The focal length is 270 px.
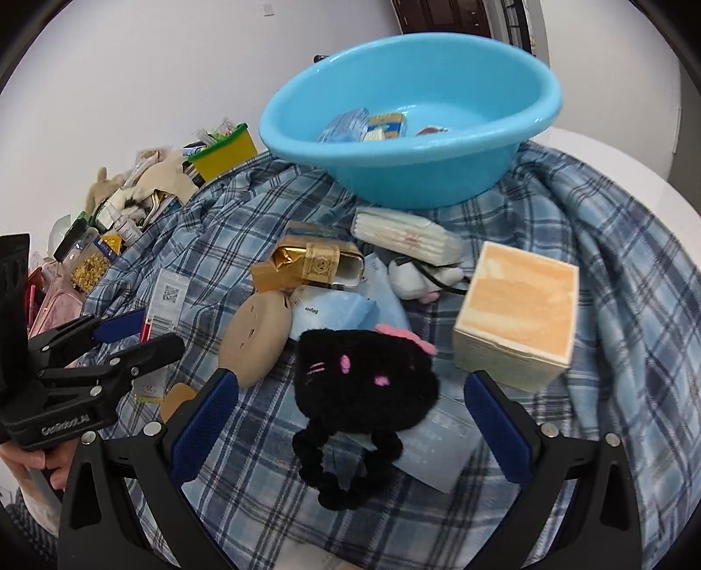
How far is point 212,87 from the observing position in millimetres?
665

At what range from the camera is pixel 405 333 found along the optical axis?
0.426ft

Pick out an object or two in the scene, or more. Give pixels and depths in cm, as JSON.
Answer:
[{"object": "wooden box", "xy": [519, 315], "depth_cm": 10.5}, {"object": "black plush cat", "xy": [366, 372], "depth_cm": 10.7}]

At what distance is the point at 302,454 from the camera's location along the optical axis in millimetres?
123

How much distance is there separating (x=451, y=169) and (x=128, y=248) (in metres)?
0.510

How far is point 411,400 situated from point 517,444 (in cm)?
5.1

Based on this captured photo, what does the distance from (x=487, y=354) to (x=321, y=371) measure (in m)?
0.079

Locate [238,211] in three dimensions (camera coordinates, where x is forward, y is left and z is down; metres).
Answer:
(0.311, 0.141, -0.106)

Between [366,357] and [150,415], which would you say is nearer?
[366,357]

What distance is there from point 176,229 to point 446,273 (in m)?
0.360

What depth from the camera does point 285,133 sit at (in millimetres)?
222

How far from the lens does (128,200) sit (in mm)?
419

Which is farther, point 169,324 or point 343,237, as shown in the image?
point 343,237

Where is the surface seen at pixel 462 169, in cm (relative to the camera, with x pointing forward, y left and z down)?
(17.5, -8.5, -9.4)

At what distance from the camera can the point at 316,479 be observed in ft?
0.377

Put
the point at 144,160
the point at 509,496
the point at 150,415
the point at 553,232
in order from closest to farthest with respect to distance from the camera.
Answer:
the point at 509,496 < the point at 553,232 < the point at 150,415 < the point at 144,160

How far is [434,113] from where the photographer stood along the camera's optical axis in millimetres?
305

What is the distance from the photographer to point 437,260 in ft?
0.543
